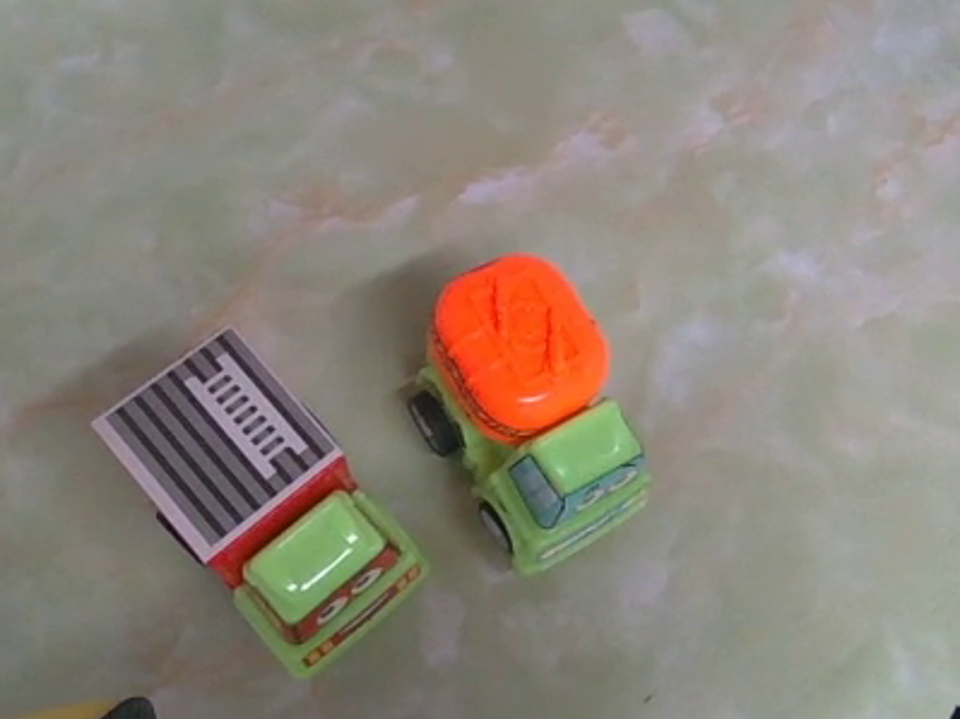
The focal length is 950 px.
Question: If the two objects switched spots, which would shift left in the camera's view, the striped car at <265, 498> or the orange-topped car at <528, 409>?
Answer: The orange-topped car.

Question: From the camera's view, which side of the striped car at <265, 498> should I push, left or right, to slide it toward the orange-topped car at <528, 409>?
Answer: Left.

